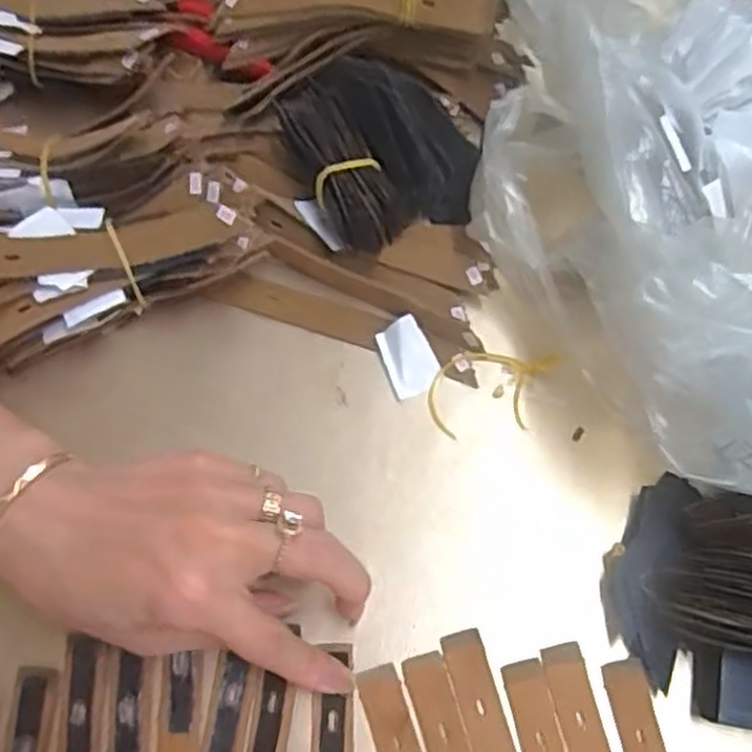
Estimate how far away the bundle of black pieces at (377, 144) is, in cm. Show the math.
Edges: (344, 56), (448, 225)
Actual size ≈ 9.0 cm
Apparent size = √((448 − 344)² + (225 − 56)²) = 198 px
Focal length ≈ 790 px
Distance = focal length × actual size ÷ apparent size = 790 × 9.0 ÷ 198 = 35.9 cm
